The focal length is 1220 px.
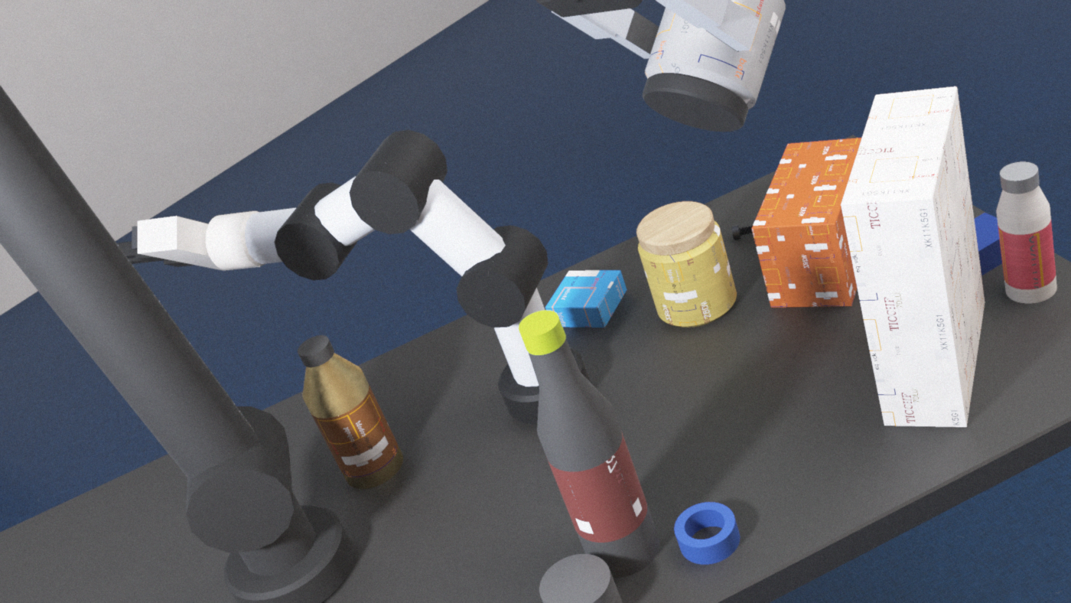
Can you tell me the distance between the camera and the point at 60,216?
33.37 inches

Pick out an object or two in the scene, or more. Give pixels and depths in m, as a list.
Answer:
- box (916,257): 0.895 m
- bottle (348,415): 1.101 m

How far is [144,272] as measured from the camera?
318.8 cm

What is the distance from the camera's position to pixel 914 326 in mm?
933

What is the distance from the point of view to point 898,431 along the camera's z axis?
3.264 feet

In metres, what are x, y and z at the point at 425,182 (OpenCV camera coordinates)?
(-0.094, -0.102, 1.047)

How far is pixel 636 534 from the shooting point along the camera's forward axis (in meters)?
0.940

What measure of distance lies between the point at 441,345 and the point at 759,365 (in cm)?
36.1

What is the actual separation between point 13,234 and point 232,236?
321 millimetres

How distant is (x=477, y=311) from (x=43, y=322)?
237.1cm

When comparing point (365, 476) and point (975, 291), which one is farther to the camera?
point (365, 476)

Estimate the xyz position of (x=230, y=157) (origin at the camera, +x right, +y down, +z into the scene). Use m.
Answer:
(-0.902, -0.427, 3.606)

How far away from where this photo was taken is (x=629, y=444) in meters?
1.084

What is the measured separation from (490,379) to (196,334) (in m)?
1.757

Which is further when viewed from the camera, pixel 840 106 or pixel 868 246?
pixel 840 106

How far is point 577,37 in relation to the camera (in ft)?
11.857

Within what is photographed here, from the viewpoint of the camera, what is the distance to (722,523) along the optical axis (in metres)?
0.962

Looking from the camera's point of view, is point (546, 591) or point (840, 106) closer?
point (546, 591)
